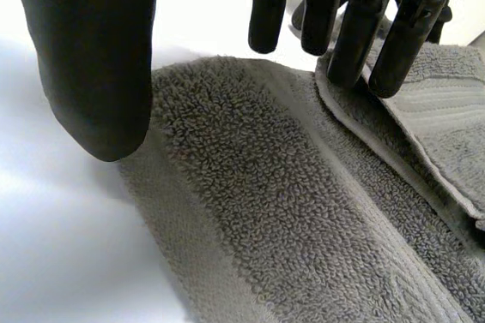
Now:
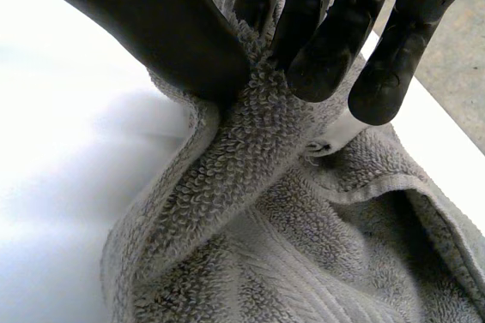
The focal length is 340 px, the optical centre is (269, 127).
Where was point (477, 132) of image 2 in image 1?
out of view
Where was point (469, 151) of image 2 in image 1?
out of view
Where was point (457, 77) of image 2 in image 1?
out of view
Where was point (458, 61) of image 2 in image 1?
out of view
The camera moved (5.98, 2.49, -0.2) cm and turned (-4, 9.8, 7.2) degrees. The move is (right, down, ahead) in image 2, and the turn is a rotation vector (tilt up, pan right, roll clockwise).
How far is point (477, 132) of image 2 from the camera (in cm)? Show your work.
Same point in image 1: out of view, so can't triangulate
Depth by eye ≈ 66.4 cm
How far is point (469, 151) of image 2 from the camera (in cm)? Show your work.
Same point in image 1: out of view, so can't triangulate
Depth by eye ≈ 61.3 cm
